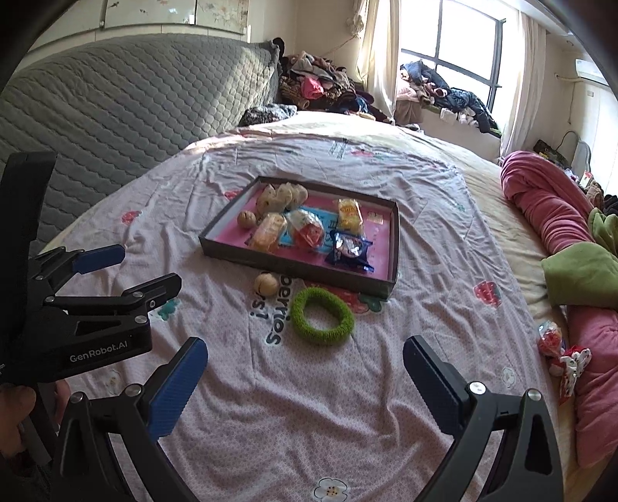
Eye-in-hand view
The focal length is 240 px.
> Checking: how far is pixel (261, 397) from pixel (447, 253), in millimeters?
391
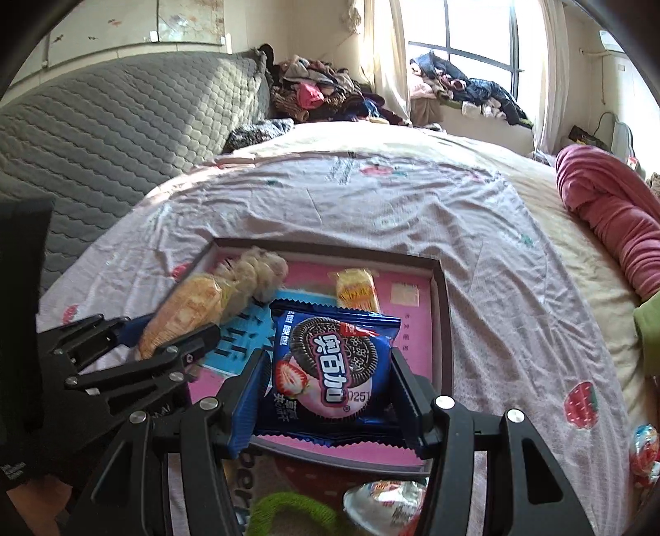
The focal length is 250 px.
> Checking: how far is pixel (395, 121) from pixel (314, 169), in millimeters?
1554
